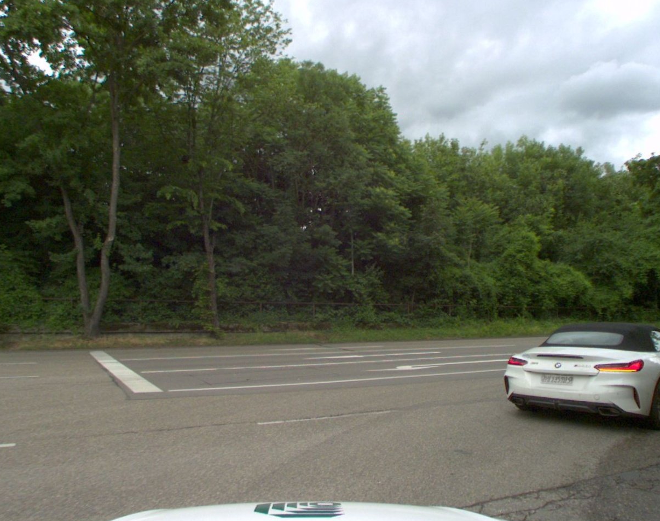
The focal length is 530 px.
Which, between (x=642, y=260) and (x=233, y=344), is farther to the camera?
(x=642, y=260)

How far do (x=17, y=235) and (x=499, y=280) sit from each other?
2350 cm

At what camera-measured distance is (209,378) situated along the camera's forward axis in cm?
1095

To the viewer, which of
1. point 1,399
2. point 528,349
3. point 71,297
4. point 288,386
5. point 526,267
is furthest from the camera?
point 526,267

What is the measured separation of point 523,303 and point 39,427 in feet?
88.3

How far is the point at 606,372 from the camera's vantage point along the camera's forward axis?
6.44 meters

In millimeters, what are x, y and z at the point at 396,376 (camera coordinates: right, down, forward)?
(1406, 2494, 11478)

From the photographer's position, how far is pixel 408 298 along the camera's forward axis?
87.6 ft

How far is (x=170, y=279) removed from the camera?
68.5 ft

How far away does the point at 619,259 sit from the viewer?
31.4 meters

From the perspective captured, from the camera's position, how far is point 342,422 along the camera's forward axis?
273 inches

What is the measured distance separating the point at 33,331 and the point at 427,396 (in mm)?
15116

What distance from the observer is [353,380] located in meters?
10.8

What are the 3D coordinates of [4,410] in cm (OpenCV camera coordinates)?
(-475, 215, 725)

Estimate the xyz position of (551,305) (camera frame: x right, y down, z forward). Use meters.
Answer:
(11.89, 2.49, 29.64)

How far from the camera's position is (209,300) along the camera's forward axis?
20157 millimetres

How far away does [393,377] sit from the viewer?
11.3 m

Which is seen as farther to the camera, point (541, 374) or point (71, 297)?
point (71, 297)

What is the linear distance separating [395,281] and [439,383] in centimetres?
1663

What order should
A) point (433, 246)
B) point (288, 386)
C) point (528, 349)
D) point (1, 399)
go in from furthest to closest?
point (433, 246), point (288, 386), point (1, 399), point (528, 349)

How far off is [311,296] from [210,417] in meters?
16.7

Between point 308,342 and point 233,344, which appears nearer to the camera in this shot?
point 233,344

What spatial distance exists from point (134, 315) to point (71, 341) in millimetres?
2817
